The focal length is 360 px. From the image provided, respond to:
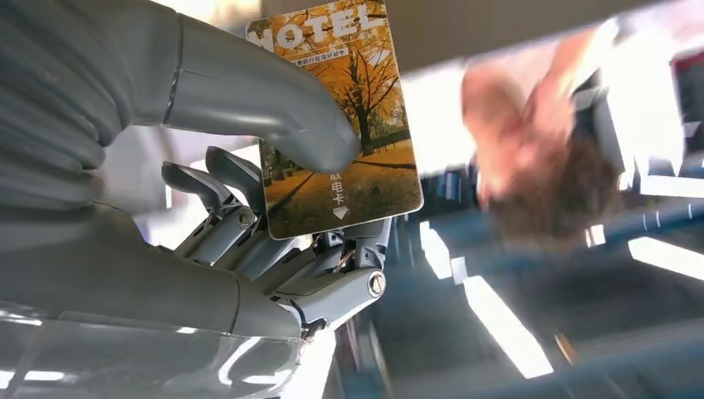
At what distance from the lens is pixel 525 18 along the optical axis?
9.63 inches

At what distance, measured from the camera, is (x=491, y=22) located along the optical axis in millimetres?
248

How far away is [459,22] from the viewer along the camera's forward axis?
0.830ft

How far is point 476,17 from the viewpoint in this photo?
0.251 meters

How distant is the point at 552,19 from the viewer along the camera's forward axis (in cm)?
24.1
